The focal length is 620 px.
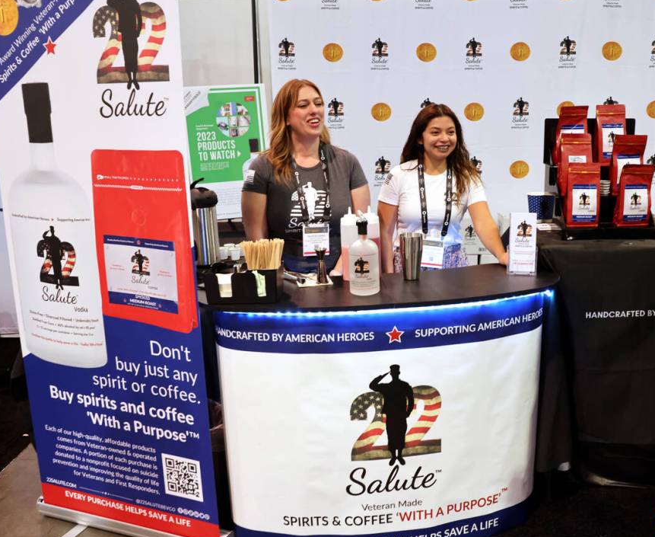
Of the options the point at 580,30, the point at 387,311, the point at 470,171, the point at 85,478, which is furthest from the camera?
the point at 580,30

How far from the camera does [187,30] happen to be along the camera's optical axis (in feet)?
14.3

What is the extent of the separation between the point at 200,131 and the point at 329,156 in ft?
6.02

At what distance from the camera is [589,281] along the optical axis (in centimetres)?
225

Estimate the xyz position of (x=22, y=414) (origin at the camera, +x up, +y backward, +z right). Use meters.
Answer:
(-0.77, -3.33, -1.62)

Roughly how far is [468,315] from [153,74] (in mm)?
1201

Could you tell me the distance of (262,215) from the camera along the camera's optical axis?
2678 millimetres

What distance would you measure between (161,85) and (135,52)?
123 mm

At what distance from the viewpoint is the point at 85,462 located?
2.25m

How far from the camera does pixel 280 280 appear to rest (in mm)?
2015

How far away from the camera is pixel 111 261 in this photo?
2.00 meters

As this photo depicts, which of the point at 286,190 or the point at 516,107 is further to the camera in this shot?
the point at 516,107

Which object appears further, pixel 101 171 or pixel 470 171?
pixel 470 171

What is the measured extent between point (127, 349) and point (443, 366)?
1.03 meters

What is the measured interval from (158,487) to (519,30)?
363 cm

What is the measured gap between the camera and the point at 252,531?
2.12 metres

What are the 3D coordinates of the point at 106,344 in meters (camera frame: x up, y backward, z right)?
(-0.25, -2.09, -0.74)

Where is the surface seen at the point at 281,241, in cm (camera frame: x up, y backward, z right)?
(8, -196, -15)

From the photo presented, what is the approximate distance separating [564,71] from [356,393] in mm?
3245

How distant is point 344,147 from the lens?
435 centimetres

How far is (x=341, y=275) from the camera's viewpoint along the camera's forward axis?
231cm

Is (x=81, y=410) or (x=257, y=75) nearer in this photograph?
(x=81, y=410)

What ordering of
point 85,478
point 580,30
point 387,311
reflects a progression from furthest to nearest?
1. point 580,30
2. point 85,478
3. point 387,311
